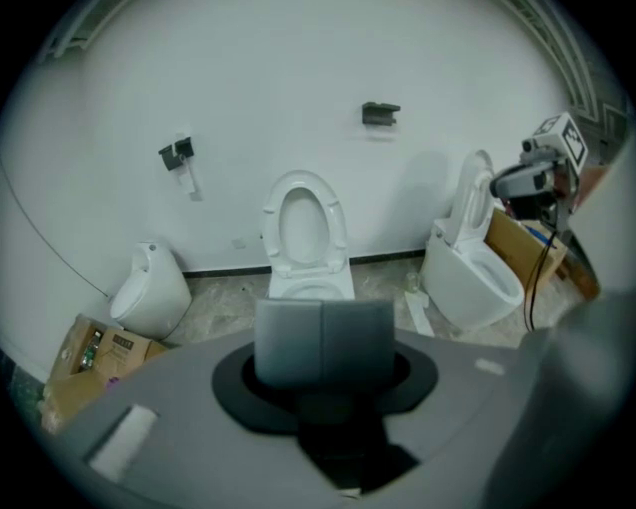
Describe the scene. A wide fisheye view looks down over a grey robot body towards a plain room with white walls and a grey floor. White toilets and a urinal-like fixture stand near the walls, with dark paper holders mounted above. Open cardboard boxes sit on the floor at the left and right.
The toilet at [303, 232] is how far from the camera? 64.6 cm
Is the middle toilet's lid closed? No, it's raised.
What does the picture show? It shows a fisheye view from a robot in a white-walled room with toilet fixtures, wall-mounted paper holders and cardboard boxes.
